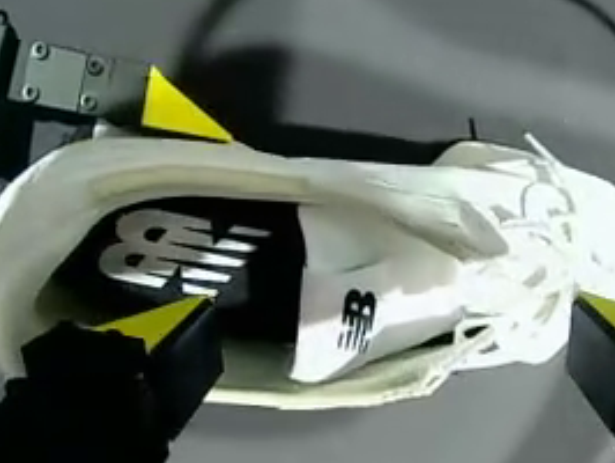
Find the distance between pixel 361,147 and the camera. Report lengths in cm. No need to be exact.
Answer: about 23 centimetres
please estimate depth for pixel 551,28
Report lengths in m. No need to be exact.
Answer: about 0.24 metres
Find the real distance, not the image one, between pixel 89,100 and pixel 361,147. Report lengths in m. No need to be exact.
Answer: about 0.13 metres
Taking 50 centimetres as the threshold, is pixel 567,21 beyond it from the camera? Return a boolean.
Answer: false
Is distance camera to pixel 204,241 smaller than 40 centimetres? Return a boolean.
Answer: true
